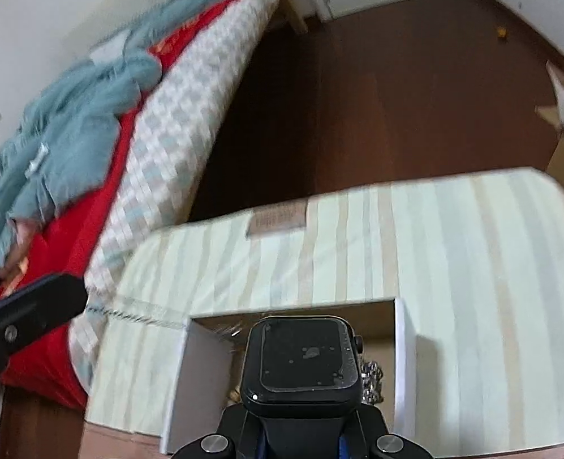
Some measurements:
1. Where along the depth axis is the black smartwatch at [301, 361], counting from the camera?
0.092 m.
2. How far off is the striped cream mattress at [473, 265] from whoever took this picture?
The striped cream mattress at [473, 265] sits about 0.262 m away.
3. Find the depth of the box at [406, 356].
Close to 0.189 m.
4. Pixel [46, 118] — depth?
Looks like 0.917 m.
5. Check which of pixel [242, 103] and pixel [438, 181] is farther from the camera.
That's pixel [242, 103].
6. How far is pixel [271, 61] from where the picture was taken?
Roughly 1.842 m from the viewpoint.
